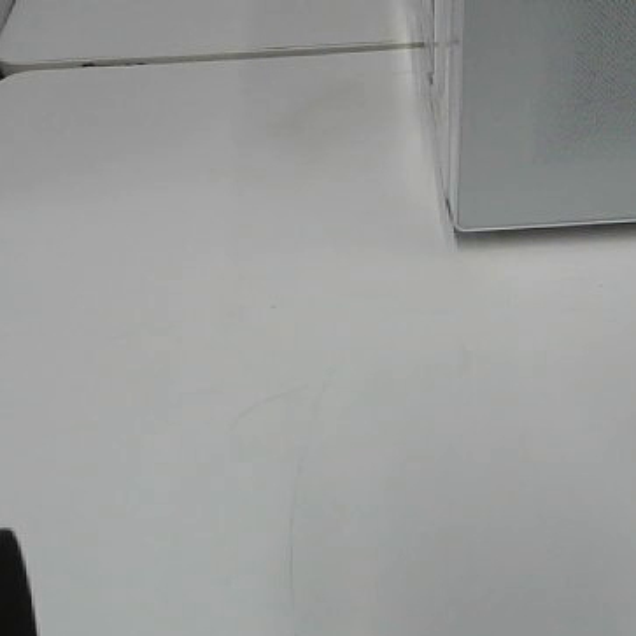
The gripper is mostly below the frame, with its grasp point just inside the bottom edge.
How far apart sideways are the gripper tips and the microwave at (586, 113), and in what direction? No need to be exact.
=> Right: 12 cm.
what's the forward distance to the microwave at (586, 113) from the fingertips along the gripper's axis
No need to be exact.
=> 38 cm.
